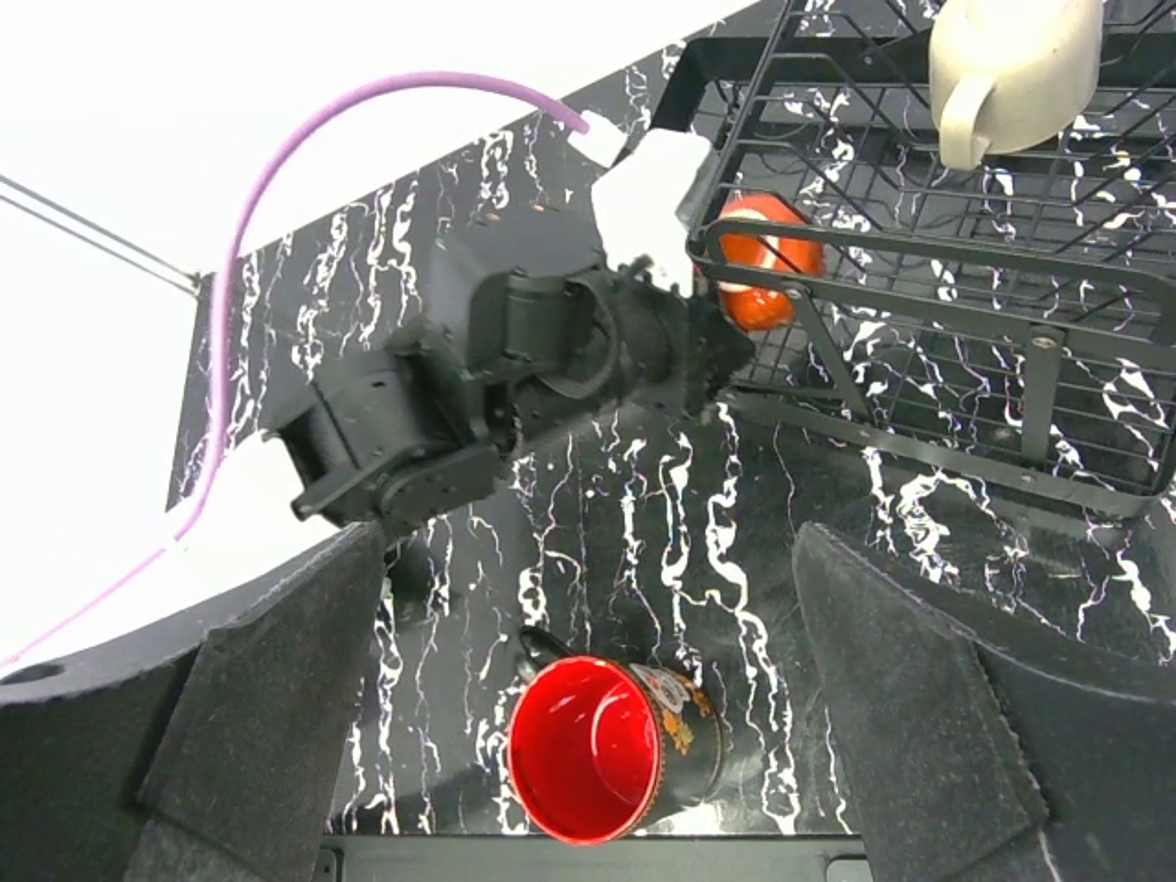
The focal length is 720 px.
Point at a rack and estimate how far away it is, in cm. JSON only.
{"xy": [982, 331], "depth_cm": 26.5}
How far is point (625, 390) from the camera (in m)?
0.38
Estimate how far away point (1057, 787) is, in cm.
6.5
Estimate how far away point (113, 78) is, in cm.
74.4
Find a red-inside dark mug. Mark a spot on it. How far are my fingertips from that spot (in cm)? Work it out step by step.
Where the fingertips would meet: at (586, 542), depth ~ 14.9 cm
Red-inside dark mug: at (614, 745), depth ~ 47.8 cm
Ahead = object depth - fingertip depth = 47.8 - 14.9 = 32.9 cm
Right of the fingertips ~ 1.5 cm
Down from the fingertips ~ 17.8 cm
Distance = sqrt(ahead**2 + right**2 + down**2) = sqrt(32.9**2 + 1.5**2 + 17.8**2) = 37.4 cm
